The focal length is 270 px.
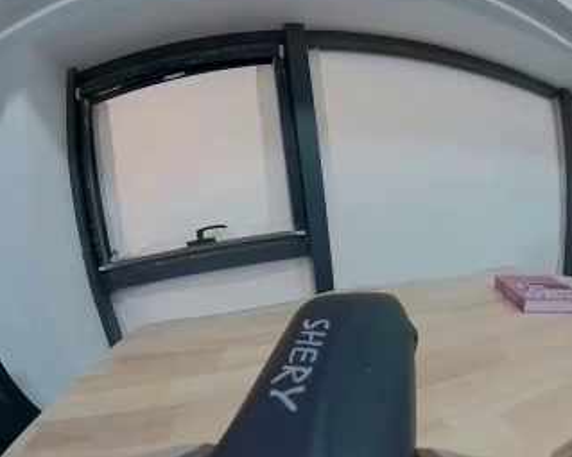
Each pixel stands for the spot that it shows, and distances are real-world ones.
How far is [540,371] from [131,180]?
1.381m

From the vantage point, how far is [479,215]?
127.7cm

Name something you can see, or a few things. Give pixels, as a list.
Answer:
- dark oblong hard-shell glasses case (305, 452)

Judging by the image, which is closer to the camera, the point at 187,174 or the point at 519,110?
the point at 187,174

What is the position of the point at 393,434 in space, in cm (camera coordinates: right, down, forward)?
(3.9, 7.2, 7.3)

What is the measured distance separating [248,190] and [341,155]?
1.391ft

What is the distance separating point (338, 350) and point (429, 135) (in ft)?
4.698

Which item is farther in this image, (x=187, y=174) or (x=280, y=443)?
(x=187, y=174)

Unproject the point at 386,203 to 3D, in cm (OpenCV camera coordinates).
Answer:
(45.0, -12.8, 121.7)

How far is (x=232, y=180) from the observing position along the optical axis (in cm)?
116.3

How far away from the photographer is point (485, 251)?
4.191ft

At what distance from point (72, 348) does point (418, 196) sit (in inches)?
61.38

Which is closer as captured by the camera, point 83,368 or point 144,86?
point 83,368

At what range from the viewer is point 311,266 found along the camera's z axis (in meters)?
1.119

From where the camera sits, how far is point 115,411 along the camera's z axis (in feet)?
0.998

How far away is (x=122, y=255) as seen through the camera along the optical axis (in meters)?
1.111

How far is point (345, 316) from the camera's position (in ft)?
0.376

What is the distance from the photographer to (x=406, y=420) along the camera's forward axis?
0.079m
